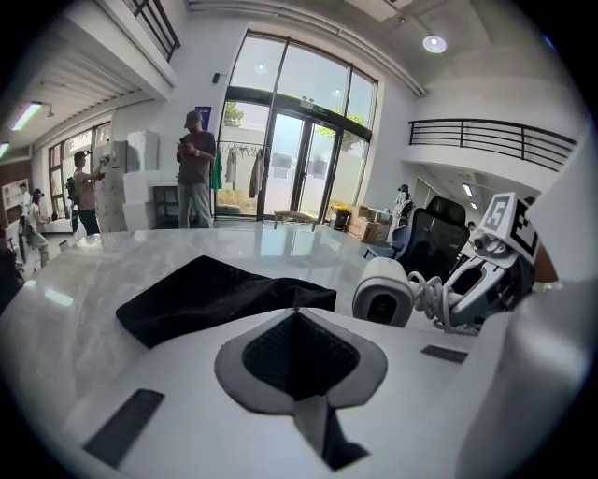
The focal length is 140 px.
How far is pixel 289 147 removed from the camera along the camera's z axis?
2.598 meters

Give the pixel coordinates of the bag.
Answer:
[206,296]

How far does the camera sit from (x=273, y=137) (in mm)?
2429

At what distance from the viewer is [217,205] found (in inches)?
104.88

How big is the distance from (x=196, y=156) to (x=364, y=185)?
3.528m

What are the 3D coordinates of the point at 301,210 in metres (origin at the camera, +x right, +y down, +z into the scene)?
(0.129, -0.704, 3.232)

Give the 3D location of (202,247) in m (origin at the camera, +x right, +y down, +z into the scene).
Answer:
(-0.306, 0.024, 0.411)

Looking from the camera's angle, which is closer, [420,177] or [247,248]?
[247,248]

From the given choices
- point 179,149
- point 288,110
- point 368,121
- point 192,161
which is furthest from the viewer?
point 368,121

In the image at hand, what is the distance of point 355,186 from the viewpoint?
11.156ft

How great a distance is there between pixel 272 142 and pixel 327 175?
1420mm

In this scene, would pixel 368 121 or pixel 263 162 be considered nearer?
pixel 263 162

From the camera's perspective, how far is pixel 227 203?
2724 millimetres

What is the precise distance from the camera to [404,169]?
3287mm

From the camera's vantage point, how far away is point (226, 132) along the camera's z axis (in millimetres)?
2110

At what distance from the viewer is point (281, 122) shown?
7.648 feet

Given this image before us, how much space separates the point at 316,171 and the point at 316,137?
770mm

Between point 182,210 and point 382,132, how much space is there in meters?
4.440
